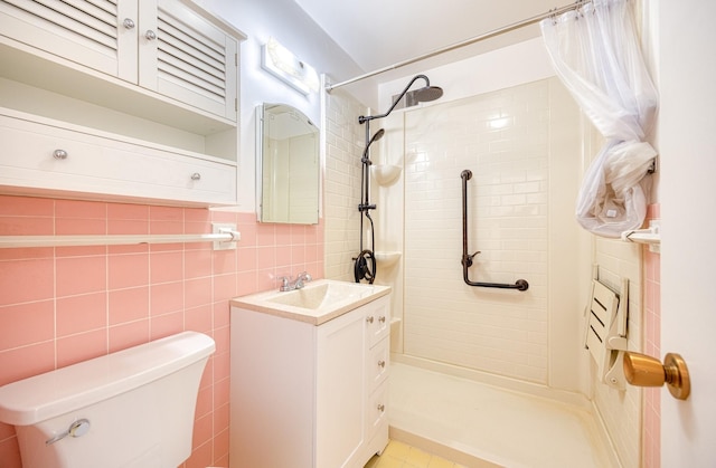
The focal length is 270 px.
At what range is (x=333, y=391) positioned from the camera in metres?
1.11

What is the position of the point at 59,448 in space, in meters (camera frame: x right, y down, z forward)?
(-0.72, 0.52, 0.65)

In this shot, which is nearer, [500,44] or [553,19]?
[553,19]

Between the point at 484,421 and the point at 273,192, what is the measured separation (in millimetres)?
1905

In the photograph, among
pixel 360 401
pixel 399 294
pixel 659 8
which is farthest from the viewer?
pixel 399 294

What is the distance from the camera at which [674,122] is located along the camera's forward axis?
427 mm

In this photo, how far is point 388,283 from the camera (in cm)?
251

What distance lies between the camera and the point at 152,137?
3.33 ft

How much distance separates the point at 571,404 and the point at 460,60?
8.95ft

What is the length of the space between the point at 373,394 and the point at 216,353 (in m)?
0.80

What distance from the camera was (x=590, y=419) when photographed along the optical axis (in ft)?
5.59

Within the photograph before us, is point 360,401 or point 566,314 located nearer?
point 360,401

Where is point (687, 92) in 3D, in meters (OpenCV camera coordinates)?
(0.48, -0.21, 0.39)

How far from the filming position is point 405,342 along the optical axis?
244 cm

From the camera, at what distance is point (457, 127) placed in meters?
2.22

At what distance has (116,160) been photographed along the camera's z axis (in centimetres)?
75

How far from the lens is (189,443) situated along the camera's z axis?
94cm

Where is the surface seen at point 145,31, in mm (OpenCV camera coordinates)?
(-661, -632, 834)

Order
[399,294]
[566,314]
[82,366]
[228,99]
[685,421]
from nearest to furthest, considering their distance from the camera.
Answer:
[685,421] → [82,366] → [228,99] → [566,314] → [399,294]

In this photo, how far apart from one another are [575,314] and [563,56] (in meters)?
1.62

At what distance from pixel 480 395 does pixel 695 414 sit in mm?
1909

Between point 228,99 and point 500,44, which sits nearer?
point 228,99

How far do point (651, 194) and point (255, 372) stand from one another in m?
1.72
